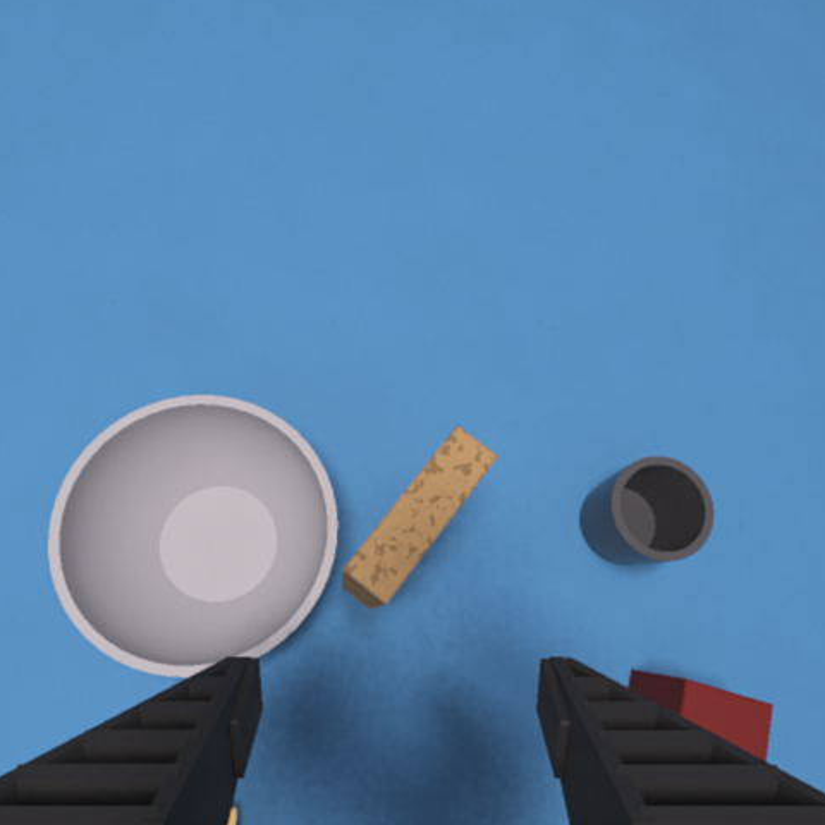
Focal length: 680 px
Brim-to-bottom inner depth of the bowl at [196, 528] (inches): 2.2
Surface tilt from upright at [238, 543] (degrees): 90
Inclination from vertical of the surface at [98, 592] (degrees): 20
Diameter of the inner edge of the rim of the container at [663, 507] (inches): 1.7
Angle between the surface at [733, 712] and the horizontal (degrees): 0
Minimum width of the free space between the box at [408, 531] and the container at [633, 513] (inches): 2.9
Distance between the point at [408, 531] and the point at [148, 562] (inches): 6.8
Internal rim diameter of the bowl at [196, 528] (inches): 4.4
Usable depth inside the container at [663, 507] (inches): 2.0
